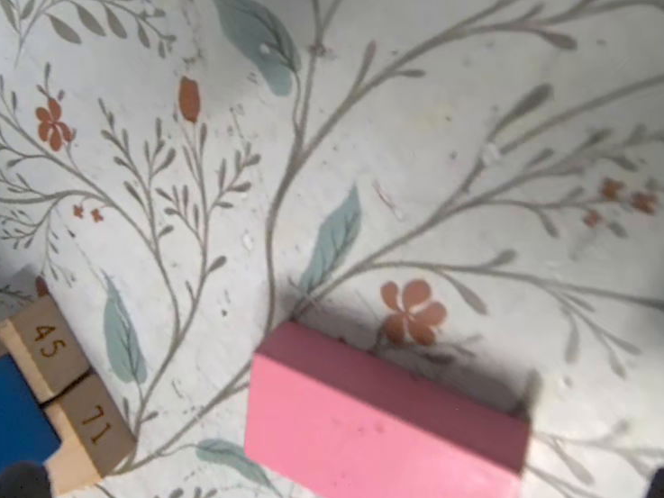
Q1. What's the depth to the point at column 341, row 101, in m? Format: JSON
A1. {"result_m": 0.124}

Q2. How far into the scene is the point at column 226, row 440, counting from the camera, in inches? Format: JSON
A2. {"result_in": 7.0}

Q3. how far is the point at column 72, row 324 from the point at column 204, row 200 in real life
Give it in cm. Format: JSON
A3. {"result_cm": 6.9}

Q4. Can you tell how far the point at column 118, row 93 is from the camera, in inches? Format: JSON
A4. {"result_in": 5.9}

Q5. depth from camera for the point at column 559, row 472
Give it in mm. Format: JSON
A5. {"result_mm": 135}

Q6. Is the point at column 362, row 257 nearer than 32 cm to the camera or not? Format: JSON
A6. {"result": true}

